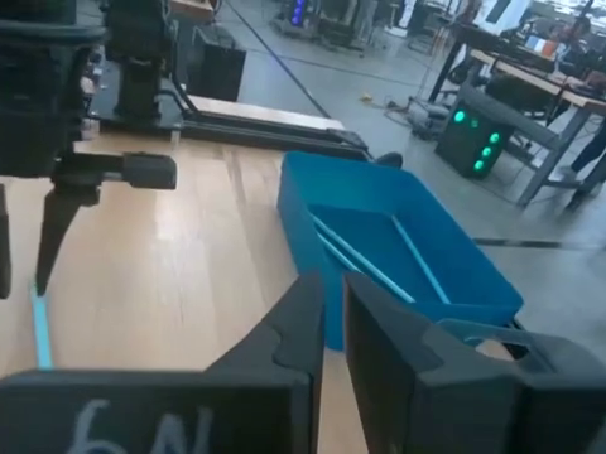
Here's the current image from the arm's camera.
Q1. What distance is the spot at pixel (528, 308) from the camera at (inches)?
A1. 78.9 inches

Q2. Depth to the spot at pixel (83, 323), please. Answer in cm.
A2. 29.9 centimeters

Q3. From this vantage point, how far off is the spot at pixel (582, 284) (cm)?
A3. 234.4 centimeters

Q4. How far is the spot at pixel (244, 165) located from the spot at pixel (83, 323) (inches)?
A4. 13.1 inches

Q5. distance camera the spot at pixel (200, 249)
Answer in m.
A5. 0.407 meters

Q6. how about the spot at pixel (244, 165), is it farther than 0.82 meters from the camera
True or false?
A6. false

